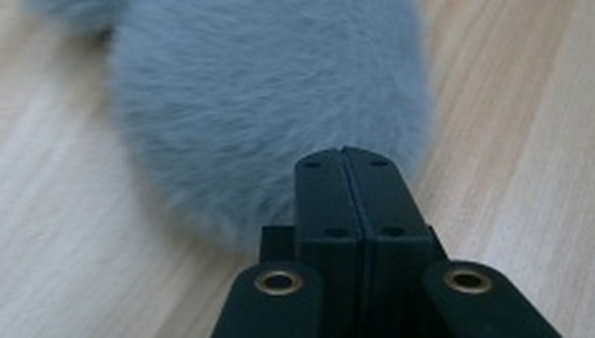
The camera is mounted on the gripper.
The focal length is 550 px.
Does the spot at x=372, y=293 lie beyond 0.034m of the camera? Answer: Yep.
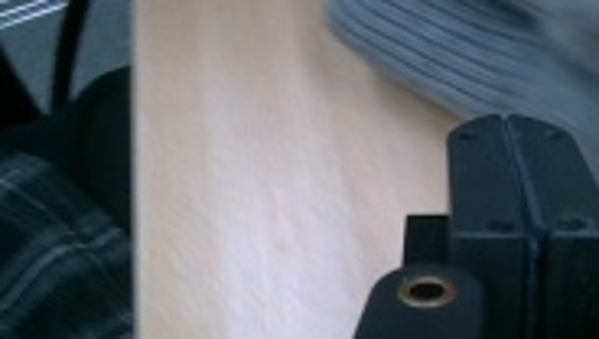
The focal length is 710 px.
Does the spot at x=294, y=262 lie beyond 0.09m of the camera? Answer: Yep.
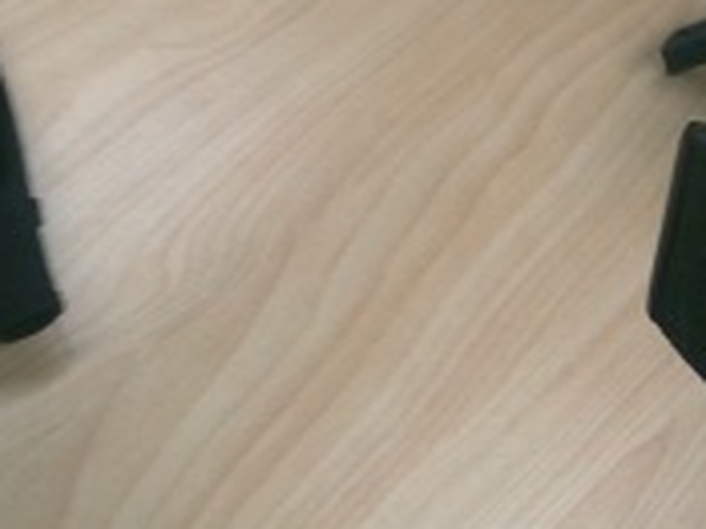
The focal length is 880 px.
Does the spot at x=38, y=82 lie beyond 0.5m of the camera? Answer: Nope.
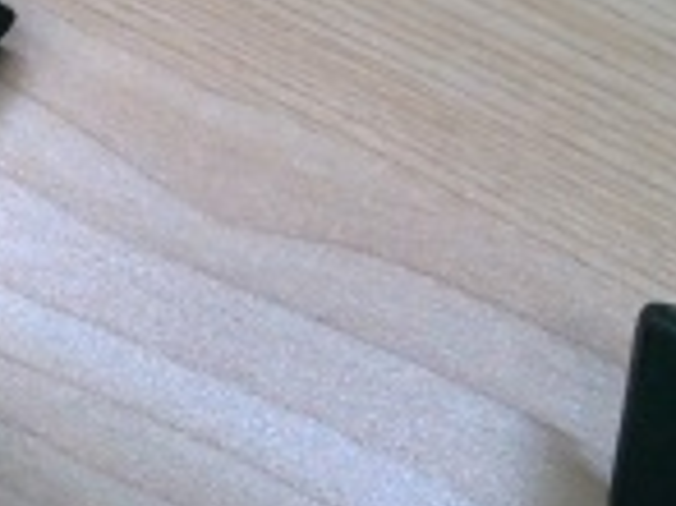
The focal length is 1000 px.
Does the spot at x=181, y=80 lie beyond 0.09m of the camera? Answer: Yep.
